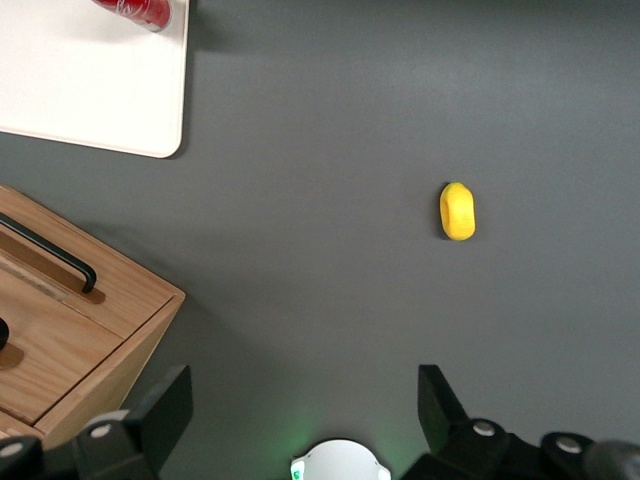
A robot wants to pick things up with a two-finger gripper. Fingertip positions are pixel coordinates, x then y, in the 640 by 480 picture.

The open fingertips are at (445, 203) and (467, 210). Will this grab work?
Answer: No

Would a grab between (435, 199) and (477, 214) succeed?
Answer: Yes

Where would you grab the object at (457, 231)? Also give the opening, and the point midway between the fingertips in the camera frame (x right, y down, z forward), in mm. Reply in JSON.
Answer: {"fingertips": [[435, 213], [475, 208]], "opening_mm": 59, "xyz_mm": [190, -43, 561]}

